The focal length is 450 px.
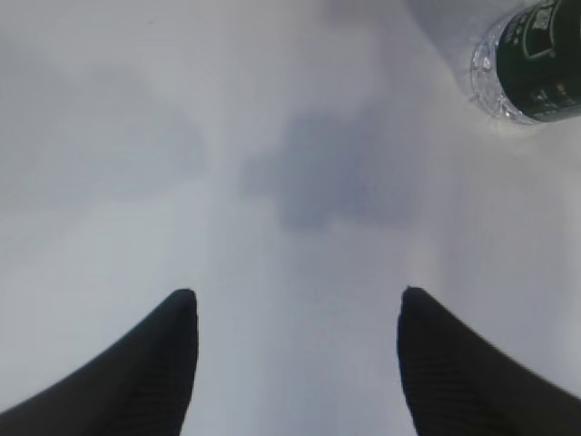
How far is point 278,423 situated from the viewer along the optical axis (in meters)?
0.243

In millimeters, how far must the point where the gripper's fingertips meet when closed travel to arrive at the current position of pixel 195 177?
129

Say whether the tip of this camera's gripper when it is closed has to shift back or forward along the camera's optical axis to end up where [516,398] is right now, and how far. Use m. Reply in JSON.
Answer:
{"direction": "back", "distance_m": 0.049}

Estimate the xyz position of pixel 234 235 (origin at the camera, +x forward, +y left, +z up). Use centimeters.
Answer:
(23.5, 3.0, -1.7)

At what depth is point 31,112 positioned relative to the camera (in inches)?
8.45

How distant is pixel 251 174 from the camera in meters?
0.235

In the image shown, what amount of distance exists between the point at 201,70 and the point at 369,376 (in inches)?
7.43

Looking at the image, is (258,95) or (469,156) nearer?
(258,95)

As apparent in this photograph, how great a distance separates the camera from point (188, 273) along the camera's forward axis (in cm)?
23.1

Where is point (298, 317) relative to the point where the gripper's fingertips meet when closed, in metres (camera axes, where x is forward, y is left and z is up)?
(0.122, -0.002, -0.030)

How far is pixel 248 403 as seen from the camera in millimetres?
239

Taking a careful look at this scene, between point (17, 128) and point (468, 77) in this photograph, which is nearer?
point (17, 128)

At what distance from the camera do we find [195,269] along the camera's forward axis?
232mm

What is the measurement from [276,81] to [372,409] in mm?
188

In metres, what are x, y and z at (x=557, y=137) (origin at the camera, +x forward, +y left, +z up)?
(0.267, -0.158, 0.039)

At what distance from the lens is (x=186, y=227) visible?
23.0 centimetres

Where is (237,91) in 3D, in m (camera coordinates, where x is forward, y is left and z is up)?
(0.232, 0.028, 0.058)

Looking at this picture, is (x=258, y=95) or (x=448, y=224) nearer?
(x=258, y=95)

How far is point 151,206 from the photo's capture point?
0.743ft

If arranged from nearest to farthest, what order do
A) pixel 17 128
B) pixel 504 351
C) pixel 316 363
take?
1. pixel 17 128
2. pixel 316 363
3. pixel 504 351

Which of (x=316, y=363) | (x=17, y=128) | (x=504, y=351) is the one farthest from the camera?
(x=504, y=351)

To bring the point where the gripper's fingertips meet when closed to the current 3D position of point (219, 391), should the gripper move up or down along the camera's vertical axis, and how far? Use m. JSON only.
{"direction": "down", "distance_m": 0.067}

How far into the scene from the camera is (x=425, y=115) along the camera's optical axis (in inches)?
9.89

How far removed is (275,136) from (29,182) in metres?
0.121

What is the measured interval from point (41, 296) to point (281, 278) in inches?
4.66

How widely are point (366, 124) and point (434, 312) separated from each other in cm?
15.8

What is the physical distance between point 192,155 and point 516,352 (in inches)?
8.64
